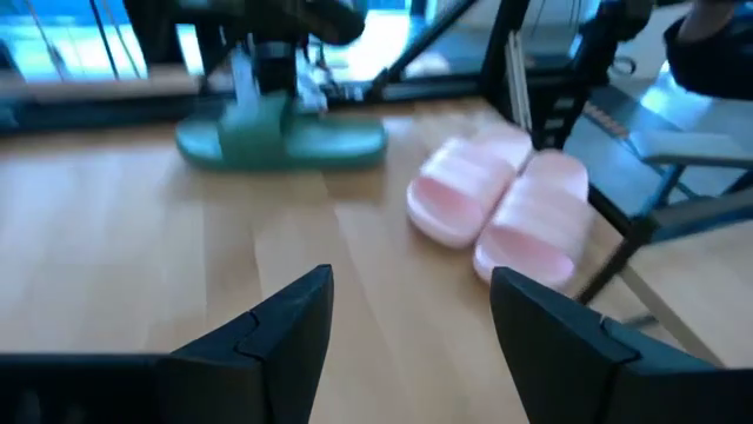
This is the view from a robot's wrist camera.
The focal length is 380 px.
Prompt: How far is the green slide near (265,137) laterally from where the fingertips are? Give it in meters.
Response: left: 0.148

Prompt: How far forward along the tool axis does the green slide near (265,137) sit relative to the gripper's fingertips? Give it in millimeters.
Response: 359

